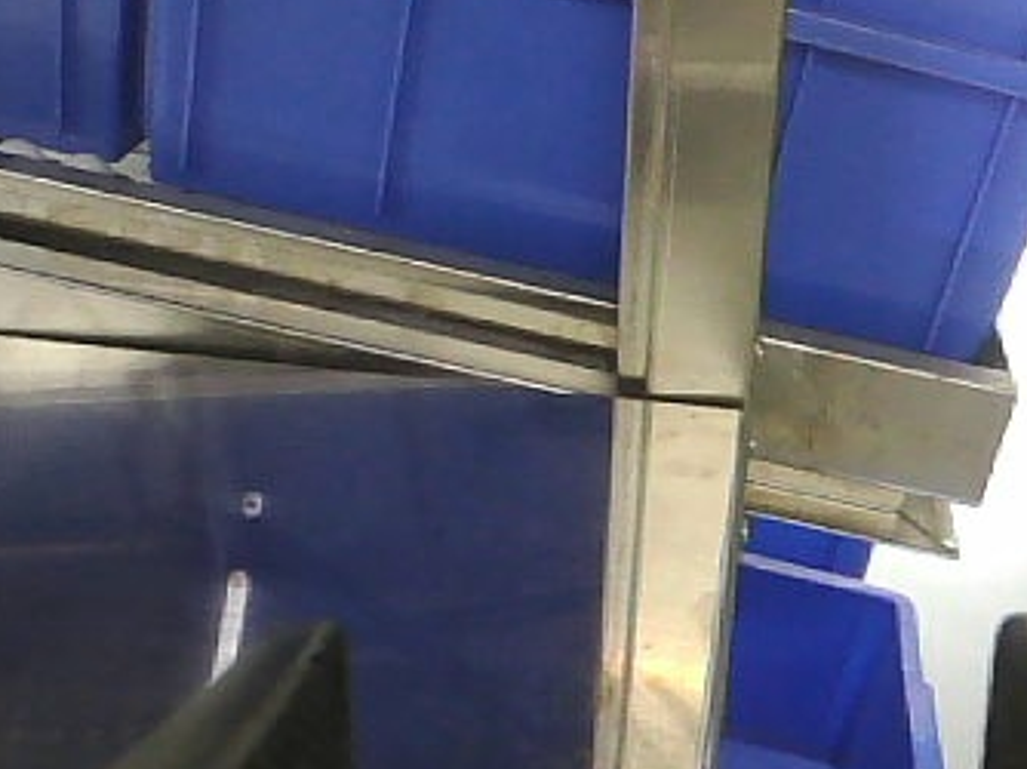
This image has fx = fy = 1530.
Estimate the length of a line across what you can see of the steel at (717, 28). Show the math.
True size ~ 6.4 cm
Endpoints: (633, 23), (783, 33)
Size in the image = sqrt((783 - 633)**2 + (33 - 23)**2) = 150 px
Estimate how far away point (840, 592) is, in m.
1.380
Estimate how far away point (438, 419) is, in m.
0.685
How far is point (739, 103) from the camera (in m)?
0.651
